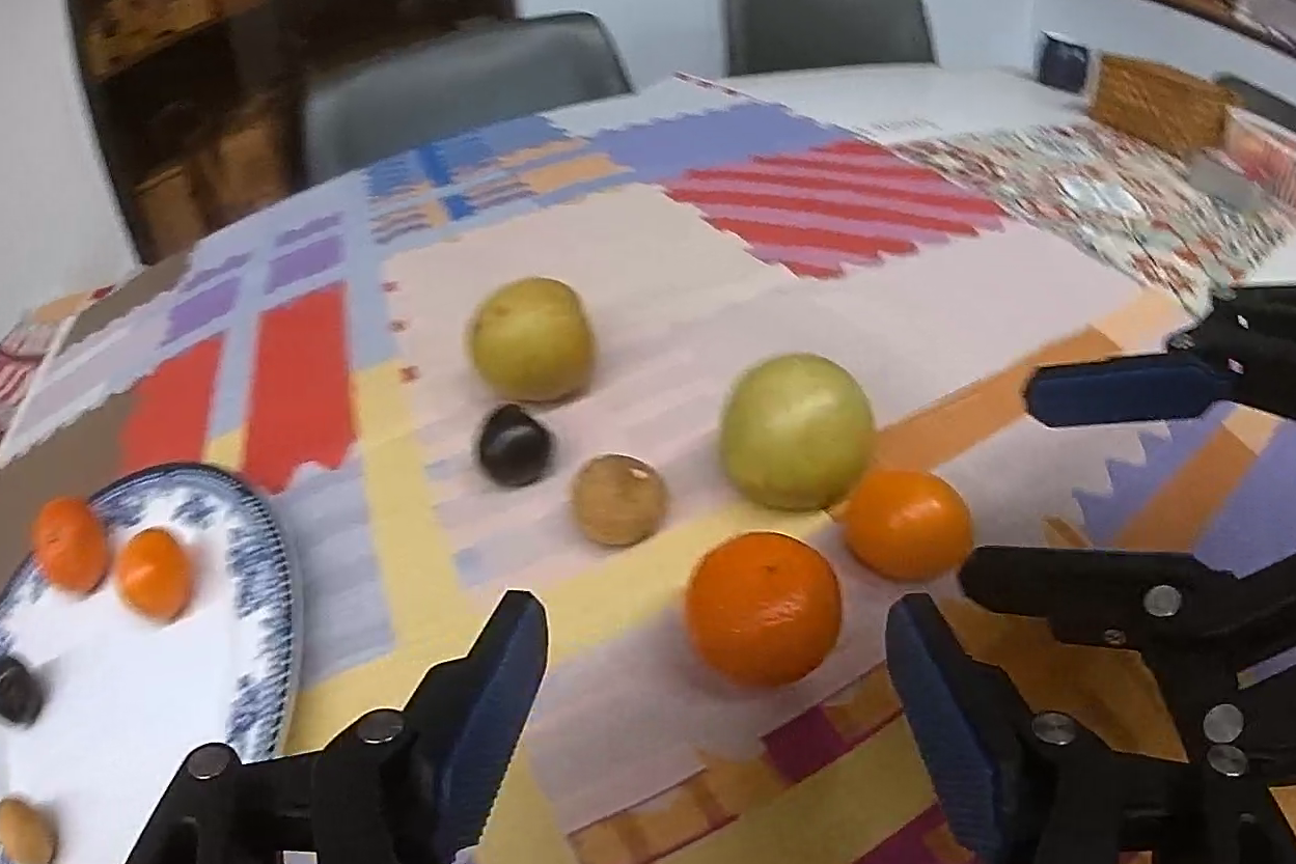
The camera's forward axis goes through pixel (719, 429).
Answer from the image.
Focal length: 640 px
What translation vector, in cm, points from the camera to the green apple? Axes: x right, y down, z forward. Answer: (2.3, -0.2, 18.1)
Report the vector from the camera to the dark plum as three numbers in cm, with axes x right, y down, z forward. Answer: (-6.7, 0.1, 20.3)
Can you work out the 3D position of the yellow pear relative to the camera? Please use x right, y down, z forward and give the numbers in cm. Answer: (-6.6, -3.5, 21.6)
